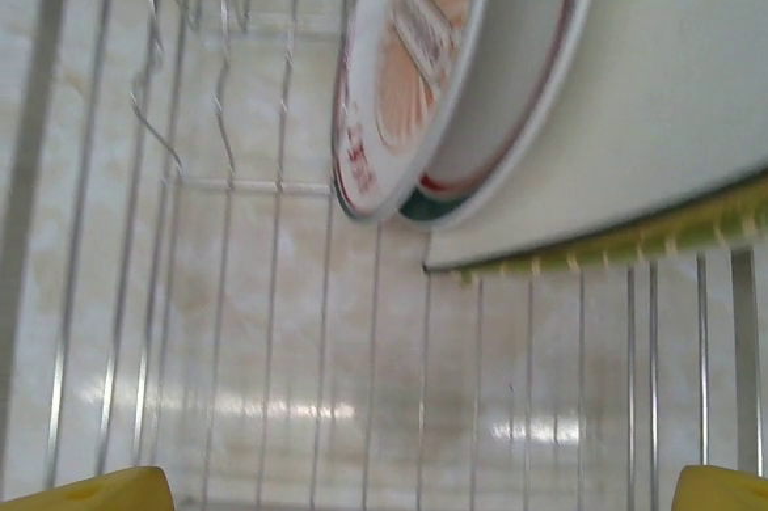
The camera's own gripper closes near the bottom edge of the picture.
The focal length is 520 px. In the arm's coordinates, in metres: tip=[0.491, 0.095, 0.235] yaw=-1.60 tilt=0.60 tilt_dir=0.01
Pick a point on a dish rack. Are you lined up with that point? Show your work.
Dish rack: pixel (374, 430)
Going straight down, the gripper lands at: (427, 409)
Offset right in the image ~ -0.033 m
Offset up in the image ~ -0.013 m
Image right, in the arm's axes = (cos(yaw), sin(yaw)) = (cos(-1.60), sin(-1.60)) = (-0.029, -1.000)
Image up, in the arm's axes = (-sin(yaw), cos(yaw)) = (1.000, -0.029)
Move = offset right * image right + offset up * image up = -0.033 * (-0.029, -1.000) + (-0.013) * (1.000, -0.029) = (-0.012, 0.033) m
Goal = tip + move = (0.491, 0.095) + (-0.012, 0.033) = (0.479, 0.128) m
Distance to move = sqrt((-0.012)**2 + 0.033**2) = 0.035 m
Lined up (within 0.02 m)? 0.035 >= 0.02, so no
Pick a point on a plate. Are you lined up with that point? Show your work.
Plate: pixel (414, 26)
Going straight down, the gripper lands at: (427, 409)
Offset right in the image ~ -0.005 m
Offset up in the image ~ 0.184 m
Image right, in the arm's axes = (cos(yaw), sin(yaw)) = (cos(-1.60), sin(-1.60)) = (-0.029, -1.000)
Image up, in the arm's axes = (-sin(yaw), cos(yaw)) = (1.000, -0.029)
Move = offset right * image right + offset up * image up = -0.005 * (-0.029, -1.000) + 0.184 * (1.000, -0.029) = (0.184, 0.000) m
Goal = tip + move = (0.491, 0.095) + (0.184, 0.000) = (0.675, 0.095) m
Distance to move = sqrt(0.184**2 + 0.000**2) = 0.184 m
Lined up (within 0.02 m)? 0.184 >= 0.02, so no
